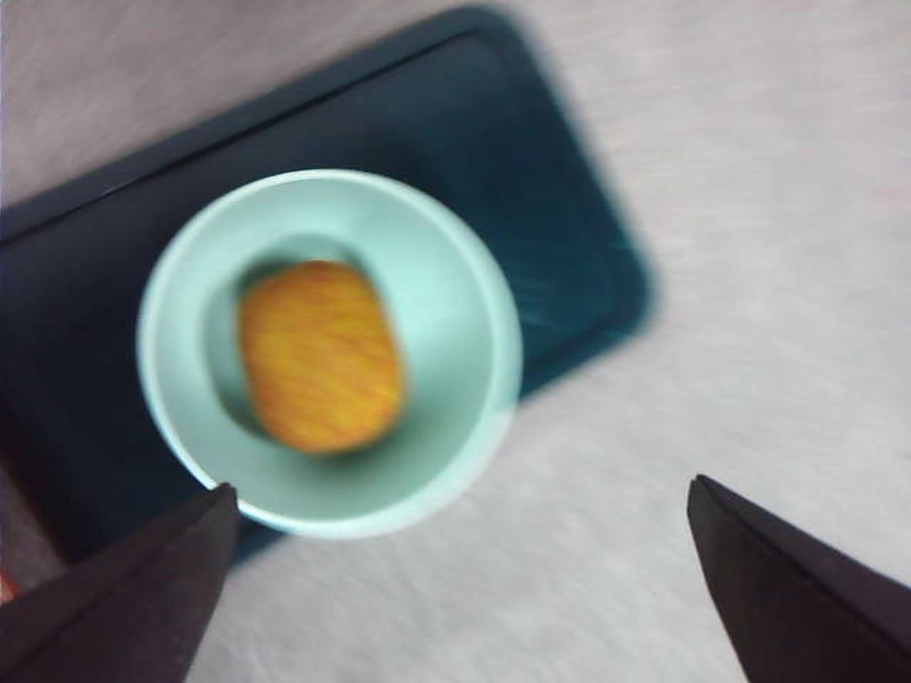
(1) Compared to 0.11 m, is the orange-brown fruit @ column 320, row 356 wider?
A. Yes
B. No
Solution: B
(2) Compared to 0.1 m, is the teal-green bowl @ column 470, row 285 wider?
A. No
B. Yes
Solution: B
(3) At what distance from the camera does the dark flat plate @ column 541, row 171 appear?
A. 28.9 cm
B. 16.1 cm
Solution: A
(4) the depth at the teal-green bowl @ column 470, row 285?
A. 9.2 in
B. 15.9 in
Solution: A
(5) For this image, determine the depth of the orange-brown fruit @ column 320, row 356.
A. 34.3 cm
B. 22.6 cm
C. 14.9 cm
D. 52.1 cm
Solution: B
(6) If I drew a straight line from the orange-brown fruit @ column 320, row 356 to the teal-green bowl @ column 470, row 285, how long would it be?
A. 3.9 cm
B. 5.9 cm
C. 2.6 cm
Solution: B
